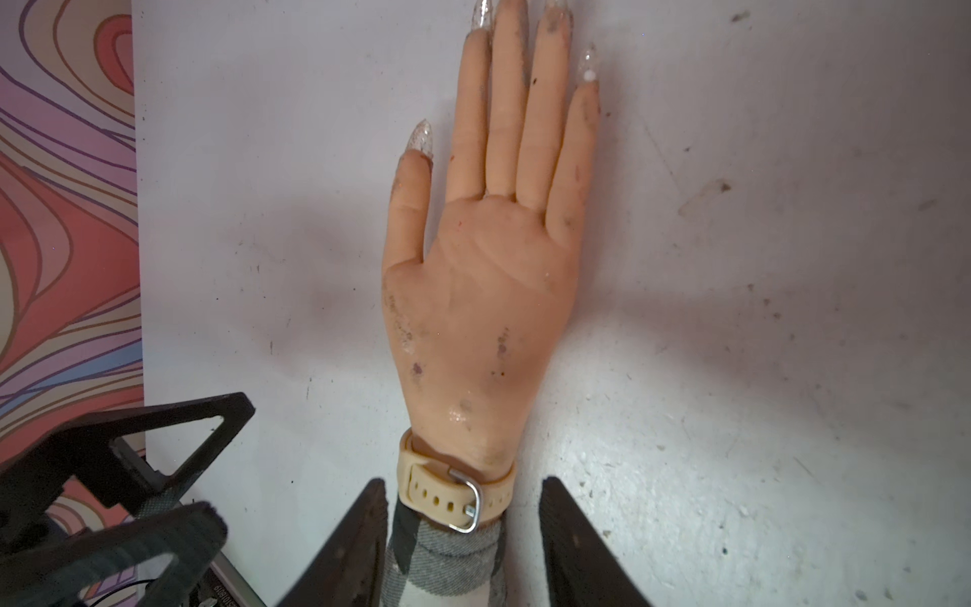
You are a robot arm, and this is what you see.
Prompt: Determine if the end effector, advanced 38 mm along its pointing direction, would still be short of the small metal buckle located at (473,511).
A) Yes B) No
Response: B)

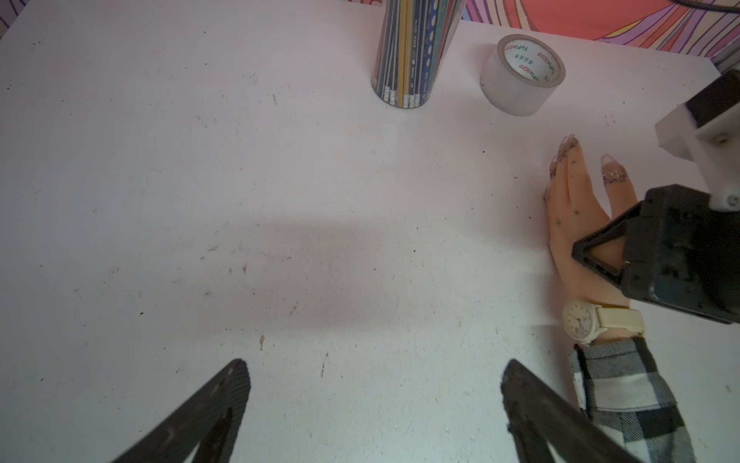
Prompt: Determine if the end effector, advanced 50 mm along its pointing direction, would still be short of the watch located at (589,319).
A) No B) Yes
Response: B)

